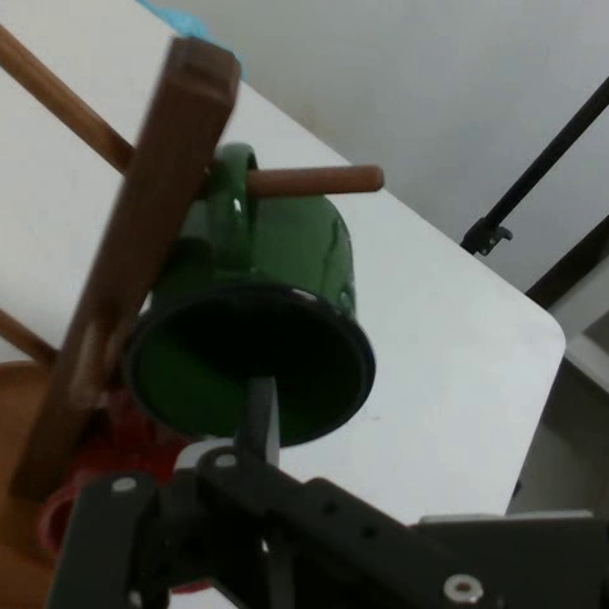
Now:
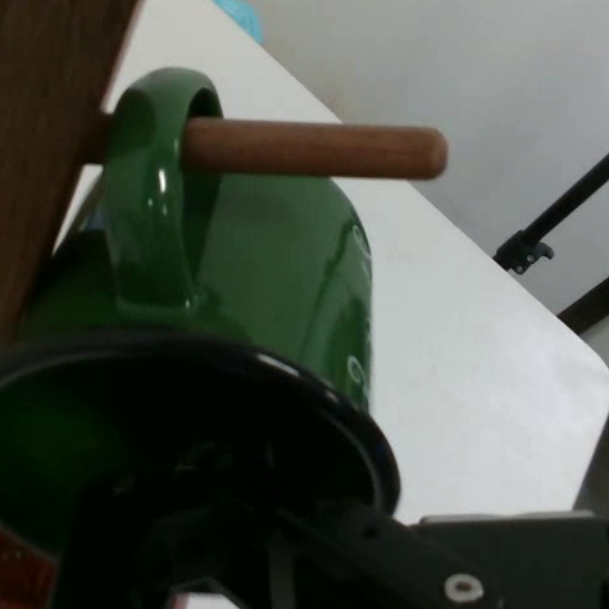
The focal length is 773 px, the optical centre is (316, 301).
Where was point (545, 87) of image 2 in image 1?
[495, 92]
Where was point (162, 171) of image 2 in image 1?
[236, 199]
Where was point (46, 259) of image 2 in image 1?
[169, 256]
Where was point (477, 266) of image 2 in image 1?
[445, 251]
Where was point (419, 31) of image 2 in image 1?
[381, 51]
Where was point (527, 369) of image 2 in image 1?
[492, 331]
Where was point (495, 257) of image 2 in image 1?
[462, 243]
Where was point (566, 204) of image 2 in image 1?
[517, 193]
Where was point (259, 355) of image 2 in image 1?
[298, 296]
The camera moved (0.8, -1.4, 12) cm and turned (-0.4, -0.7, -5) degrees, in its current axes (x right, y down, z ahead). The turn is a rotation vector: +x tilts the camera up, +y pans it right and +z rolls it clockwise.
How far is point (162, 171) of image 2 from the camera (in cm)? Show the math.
Same point in image 1: (236, 199)
Lens distortion: small
With the camera's turn undone = (236, 199) rotated by (0.4, 0.7, 5) degrees = (255, 187)
Parallax in x = 255 - 162 = 93 px
Pixels from centre = 255 - 316 = -61 px
Depth = (focal length * move right - pixels from centre * move ahead) / parallax = (773 * 0.8 - (-61) * 12) / 93 = (618.4 - (-732)) / 93 = 1350.4 / 93 = 14.5 cm
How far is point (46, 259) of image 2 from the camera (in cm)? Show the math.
Same point in image 1: (169, 256)
Lens distortion: small
With the camera's turn undone = (169, 256) rotated by (0.4, 0.7, 5) degrees = (183, 238)
Parallax in x = 183 - 46 = 137 px
Pixels from centre = 183 - 316 = -133 px
Depth = (focal length * move right - pixels from centre * move ahead) / parallax = (773 * 0.8 - (-133) * 12) / 137 = (618.4 - (-1596)) / 137 = 2214.4 / 137 = 16.2 cm
